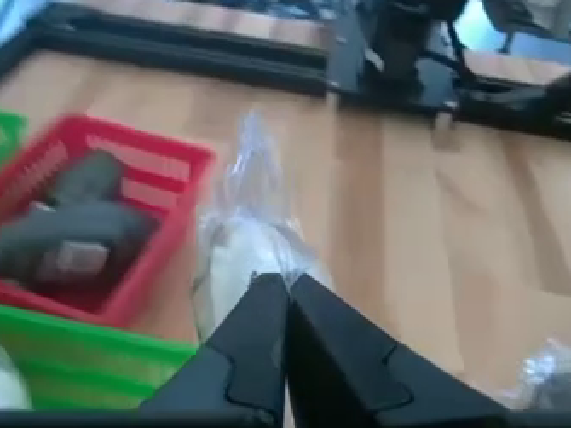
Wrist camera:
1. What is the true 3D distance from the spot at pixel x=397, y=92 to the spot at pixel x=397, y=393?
Approximately 498mm.
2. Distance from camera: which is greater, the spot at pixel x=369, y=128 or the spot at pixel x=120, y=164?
The spot at pixel x=369, y=128.
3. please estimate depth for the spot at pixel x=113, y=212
Approximately 301mm.
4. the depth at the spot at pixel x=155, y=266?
Approximately 308mm.
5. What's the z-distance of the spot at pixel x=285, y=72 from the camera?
Approximately 545mm.
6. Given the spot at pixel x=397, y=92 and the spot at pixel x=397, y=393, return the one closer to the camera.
The spot at pixel x=397, y=393.
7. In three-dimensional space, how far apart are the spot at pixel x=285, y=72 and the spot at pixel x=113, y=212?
Approximately 297mm.
